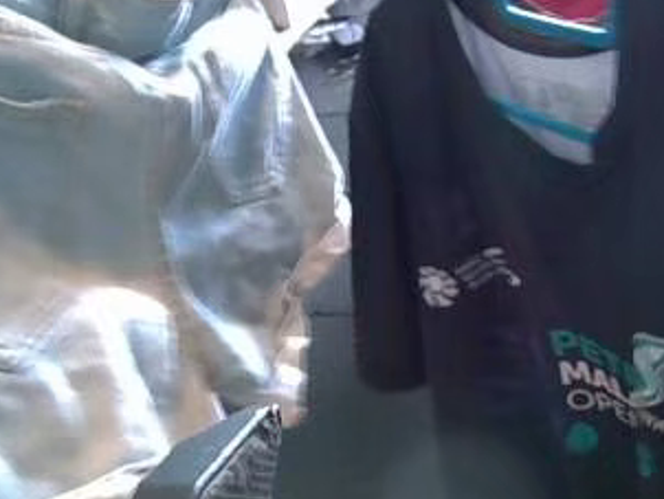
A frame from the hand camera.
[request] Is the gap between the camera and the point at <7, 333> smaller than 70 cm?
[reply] yes
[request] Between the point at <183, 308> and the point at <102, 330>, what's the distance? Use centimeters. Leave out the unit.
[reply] 5.1
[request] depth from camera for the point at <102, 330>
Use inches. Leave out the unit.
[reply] 16.9
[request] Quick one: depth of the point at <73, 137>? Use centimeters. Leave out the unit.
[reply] 41.3
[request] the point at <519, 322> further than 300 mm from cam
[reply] yes
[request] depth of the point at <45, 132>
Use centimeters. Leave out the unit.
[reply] 41.1
